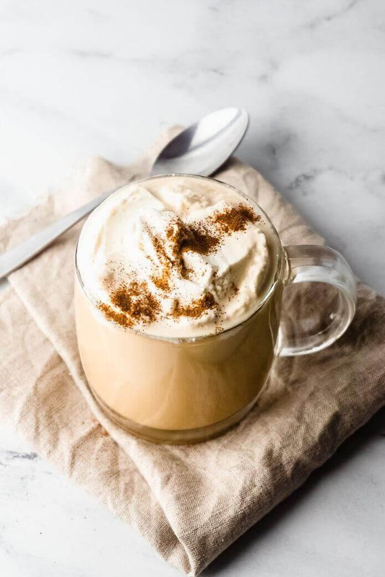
- sensor-to-glass mug handle at pixel (340,309) distance (cm): 56
- sensor-to-mug rim distance (cm): 48
- sensor-to-clear glass mug distance (cm): 50
- sensor-to-whipped cream distance (cm): 49
- sensor-to-spoon bowl at pixel (204,144) distance (cm): 64
- sensor-to-pixel (75,195) distance (cm): 63
- distance from camera to pixel (123,367) (cm): 51
- direct distance the spoon bowl at pixel (204,144)–the clear glass mug at pixel (212,361) (cm): 18
